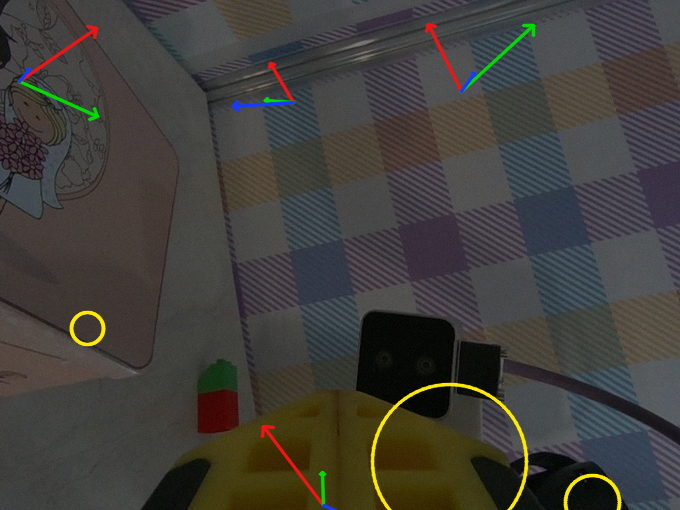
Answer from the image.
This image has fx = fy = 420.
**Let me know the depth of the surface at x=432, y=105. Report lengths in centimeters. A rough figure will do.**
66 centimeters.

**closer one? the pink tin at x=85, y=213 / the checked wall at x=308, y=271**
The pink tin.

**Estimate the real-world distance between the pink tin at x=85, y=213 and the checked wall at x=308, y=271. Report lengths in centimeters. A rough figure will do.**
47 centimeters.

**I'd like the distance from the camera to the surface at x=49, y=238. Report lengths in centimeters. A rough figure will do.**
18 centimeters.

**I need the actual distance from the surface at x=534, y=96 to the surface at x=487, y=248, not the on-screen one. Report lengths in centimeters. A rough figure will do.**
25 centimeters.

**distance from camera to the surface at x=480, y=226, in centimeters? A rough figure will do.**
63 centimeters.

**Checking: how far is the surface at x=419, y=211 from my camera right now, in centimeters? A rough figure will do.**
65 centimeters.

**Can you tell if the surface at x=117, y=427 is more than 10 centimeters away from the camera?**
Yep.

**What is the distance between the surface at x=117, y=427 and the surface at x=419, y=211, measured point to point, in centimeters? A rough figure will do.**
49 centimeters.

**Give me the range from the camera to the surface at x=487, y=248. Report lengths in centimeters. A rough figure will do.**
62 centimeters.

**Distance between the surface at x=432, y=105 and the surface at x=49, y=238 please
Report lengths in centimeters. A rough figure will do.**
61 centimeters.

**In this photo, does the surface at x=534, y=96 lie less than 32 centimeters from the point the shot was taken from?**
Nope.

